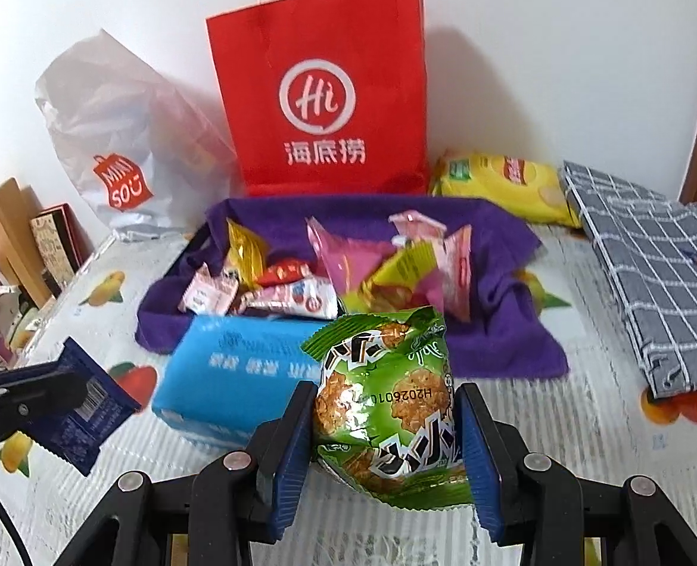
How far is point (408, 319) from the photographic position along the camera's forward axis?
10.7 cm

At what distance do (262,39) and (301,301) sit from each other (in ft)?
0.900

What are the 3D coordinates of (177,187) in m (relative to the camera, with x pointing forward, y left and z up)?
(0.421, 0.220, 0.122)

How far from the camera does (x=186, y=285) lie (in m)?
0.361

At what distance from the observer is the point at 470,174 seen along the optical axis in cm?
40.6

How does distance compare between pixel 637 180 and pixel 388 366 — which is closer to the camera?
pixel 388 366

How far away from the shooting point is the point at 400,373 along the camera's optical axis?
0.324ft

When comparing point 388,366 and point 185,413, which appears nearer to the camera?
point 388,366

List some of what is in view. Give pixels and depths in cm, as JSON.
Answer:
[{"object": "folded grey checked cloth", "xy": [678, 274], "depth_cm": 27.8}, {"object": "green cookie packet", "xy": [389, 400], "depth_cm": 9.5}, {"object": "yellow chip bag", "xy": [506, 185], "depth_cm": 39.8}]

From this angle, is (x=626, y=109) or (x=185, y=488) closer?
(x=185, y=488)

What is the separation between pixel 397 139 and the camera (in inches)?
14.34

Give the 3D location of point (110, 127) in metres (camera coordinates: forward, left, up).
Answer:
(0.343, 0.289, 0.186)

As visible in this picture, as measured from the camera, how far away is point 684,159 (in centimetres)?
37.8

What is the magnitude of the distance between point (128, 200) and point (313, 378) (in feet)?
1.301

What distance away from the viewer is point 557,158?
0.449 meters

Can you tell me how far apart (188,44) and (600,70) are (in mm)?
590

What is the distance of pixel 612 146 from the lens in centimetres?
41.2
